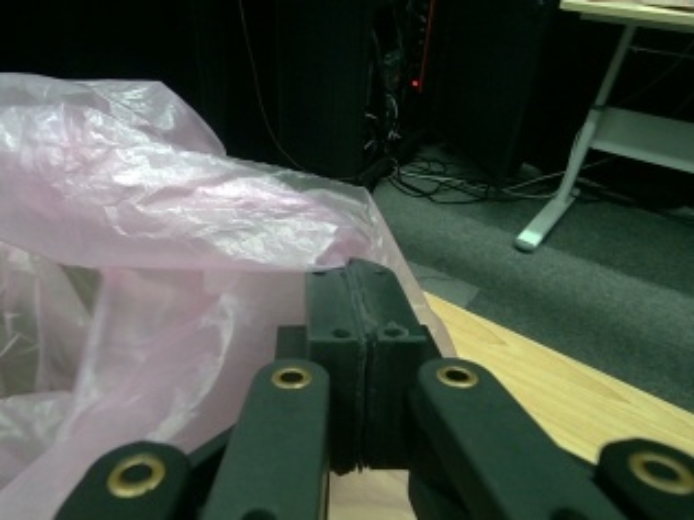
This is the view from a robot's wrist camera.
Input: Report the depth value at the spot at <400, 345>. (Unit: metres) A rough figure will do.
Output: ~0.08 metres
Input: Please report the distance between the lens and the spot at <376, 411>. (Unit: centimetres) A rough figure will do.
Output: ~8 centimetres
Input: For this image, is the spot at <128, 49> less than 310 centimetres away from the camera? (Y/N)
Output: Y
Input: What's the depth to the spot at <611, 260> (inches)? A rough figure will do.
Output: ~64 inches
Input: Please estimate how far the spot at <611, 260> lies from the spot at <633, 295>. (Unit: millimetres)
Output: ~168 millimetres
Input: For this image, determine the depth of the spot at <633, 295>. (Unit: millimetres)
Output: ~1498 millimetres
